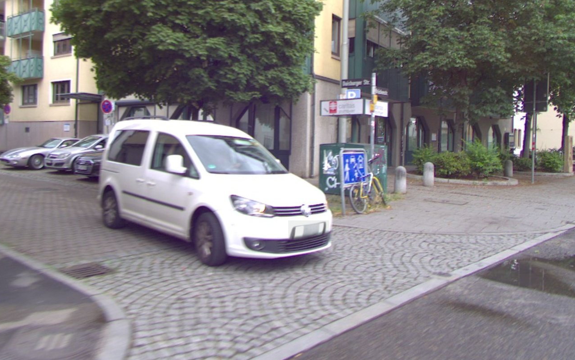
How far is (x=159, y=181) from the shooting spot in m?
6.07

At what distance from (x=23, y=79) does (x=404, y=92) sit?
23099 millimetres

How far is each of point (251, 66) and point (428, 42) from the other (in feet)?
28.7

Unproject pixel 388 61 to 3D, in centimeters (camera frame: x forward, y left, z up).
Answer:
(1920, -429, 490)

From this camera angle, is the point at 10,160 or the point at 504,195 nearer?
the point at 504,195

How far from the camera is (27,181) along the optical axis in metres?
13.6

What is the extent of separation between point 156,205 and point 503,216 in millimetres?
6930

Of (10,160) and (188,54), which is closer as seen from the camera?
(188,54)

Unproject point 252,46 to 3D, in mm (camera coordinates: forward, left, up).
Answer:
(10980, 899, 3243)

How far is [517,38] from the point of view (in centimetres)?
1509

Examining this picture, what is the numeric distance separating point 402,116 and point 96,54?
1573cm

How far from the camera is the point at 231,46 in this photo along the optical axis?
1098cm

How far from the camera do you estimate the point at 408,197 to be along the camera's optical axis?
38.6ft

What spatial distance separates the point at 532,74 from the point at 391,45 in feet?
19.4

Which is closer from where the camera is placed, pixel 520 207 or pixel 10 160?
pixel 520 207

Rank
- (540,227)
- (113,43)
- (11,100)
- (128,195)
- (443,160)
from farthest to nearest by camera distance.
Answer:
(11,100), (443,160), (113,43), (540,227), (128,195)

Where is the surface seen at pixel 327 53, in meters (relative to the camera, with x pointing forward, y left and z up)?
(16.41, -1.47, 4.52)

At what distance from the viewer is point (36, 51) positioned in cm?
2776

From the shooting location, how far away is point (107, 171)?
7.27 metres

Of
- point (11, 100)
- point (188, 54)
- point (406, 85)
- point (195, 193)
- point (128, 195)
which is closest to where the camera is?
point (195, 193)

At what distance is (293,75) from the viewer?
12.0 meters

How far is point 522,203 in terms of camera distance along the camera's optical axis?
445 inches

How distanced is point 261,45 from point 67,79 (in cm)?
1756
